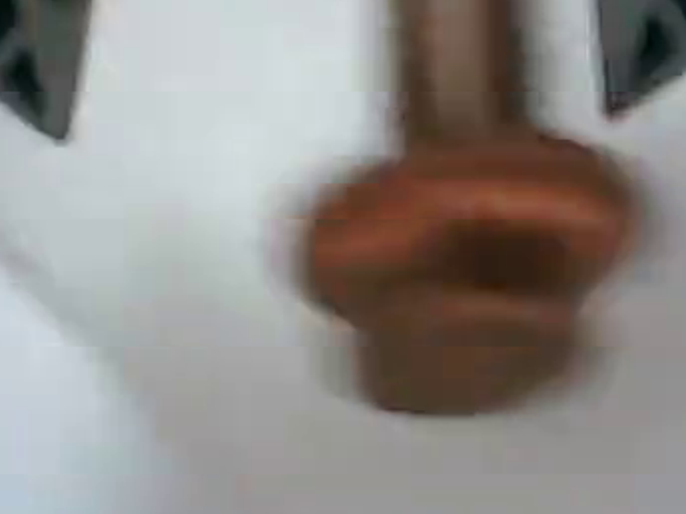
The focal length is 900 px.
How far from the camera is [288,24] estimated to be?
0.134m

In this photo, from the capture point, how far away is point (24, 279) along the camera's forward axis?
13.6 centimetres

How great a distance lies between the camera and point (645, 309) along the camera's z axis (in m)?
0.159

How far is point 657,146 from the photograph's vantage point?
5.98 inches

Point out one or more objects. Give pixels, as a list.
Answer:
- copper bolt [455,204]

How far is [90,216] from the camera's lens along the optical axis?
13.5 cm

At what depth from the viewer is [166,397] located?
0.145 m

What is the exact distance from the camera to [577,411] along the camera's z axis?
161 millimetres
